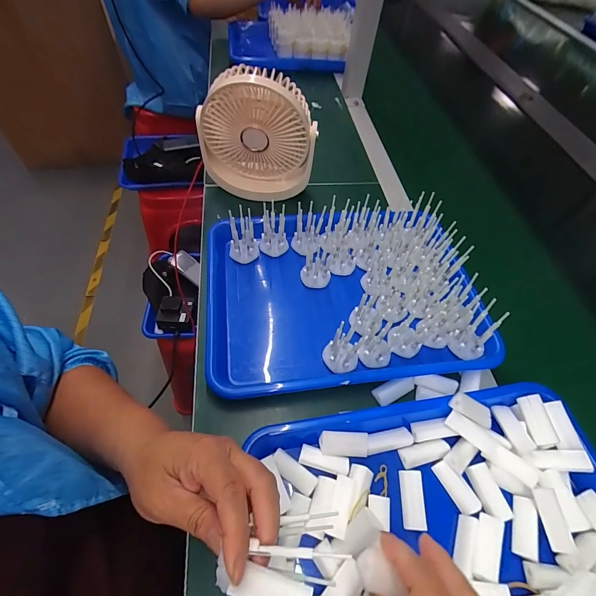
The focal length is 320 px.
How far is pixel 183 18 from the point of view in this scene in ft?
2.538

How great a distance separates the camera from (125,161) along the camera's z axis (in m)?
0.868

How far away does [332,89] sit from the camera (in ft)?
2.423

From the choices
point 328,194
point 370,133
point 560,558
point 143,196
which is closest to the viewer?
point 560,558

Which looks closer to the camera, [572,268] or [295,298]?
[295,298]

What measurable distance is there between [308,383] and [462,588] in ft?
0.602

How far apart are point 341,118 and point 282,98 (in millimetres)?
392

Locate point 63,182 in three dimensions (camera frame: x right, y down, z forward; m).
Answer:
(-1.072, -0.526, 1.461)

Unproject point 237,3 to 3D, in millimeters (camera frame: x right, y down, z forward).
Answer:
(-147, -716, 776)

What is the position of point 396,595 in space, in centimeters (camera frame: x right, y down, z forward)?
(5.7, 17.0, 18.3)

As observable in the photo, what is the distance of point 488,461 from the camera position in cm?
30.7

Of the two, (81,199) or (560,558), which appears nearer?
(560,558)

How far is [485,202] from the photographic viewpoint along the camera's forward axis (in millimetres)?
1264

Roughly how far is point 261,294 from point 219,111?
0.241m

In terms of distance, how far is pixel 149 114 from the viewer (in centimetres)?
105.1

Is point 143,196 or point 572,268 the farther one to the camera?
point 572,268

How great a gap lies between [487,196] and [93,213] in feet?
5.513

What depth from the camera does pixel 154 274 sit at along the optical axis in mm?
779

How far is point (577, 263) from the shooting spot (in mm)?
1345

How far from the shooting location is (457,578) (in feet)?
0.589

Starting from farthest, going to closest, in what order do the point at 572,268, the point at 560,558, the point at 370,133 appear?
1. the point at 572,268
2. the point at 370,133
3. the point at 560,558

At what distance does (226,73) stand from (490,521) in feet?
1.758

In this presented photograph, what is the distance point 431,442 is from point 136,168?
94.6 cm
